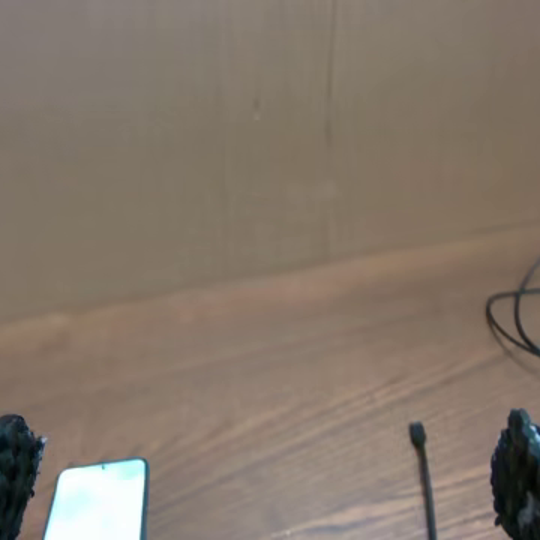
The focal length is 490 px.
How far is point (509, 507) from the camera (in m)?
0.095
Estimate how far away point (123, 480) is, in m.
0.406
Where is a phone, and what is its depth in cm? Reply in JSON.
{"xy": [98, 510], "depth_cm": 38.3}
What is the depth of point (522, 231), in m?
0.800
